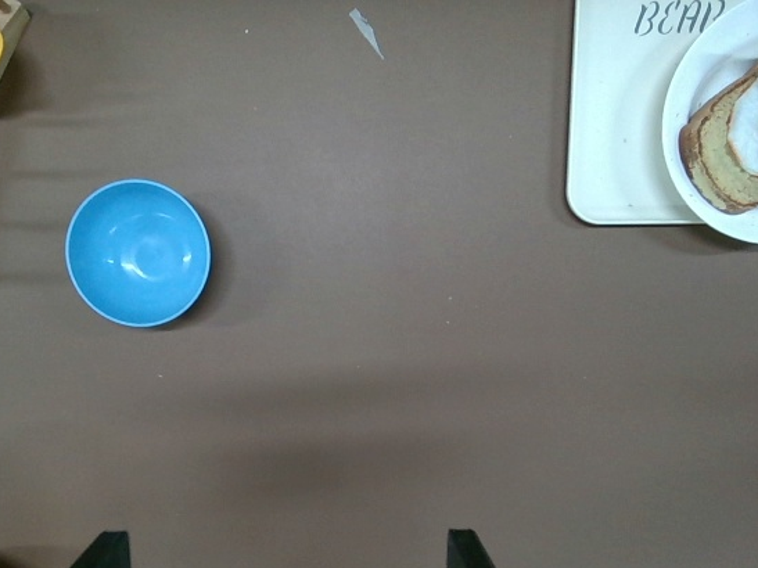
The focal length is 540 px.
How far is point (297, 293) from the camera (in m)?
0.55
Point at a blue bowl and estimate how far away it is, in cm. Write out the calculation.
Pixel: (136, 248)
Endpoints: (137, 180), (137, 326)
Size in pixels = 326 - 180 = 146 px
Actual size ≈ 13.7 cm
Distance from the camera = focal length · actual size / size in pixels = 540 · 13.7 / 146 = 50.7 cm
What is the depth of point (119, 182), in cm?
49.0
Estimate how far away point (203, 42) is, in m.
0.52
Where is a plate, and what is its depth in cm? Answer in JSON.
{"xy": [728, 47], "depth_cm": 51.6}
